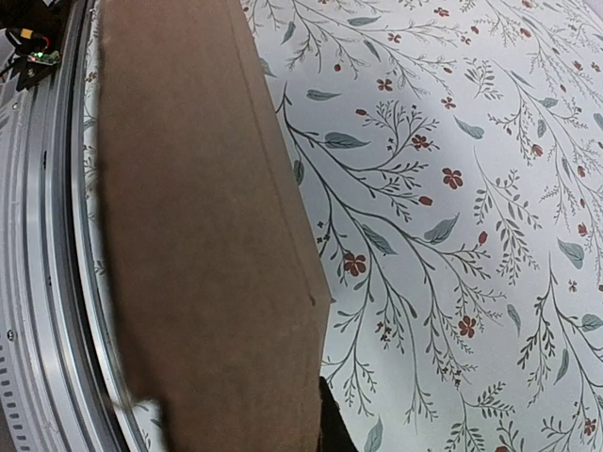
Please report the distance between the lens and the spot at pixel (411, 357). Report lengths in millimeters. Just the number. 184
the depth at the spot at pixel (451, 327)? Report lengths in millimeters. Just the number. 187
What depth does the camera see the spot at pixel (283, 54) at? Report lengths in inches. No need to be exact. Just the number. 10
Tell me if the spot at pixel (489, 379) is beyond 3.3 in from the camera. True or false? True.
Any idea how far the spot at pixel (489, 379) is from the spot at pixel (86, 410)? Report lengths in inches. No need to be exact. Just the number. 12
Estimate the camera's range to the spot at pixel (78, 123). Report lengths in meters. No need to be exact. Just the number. 0.25
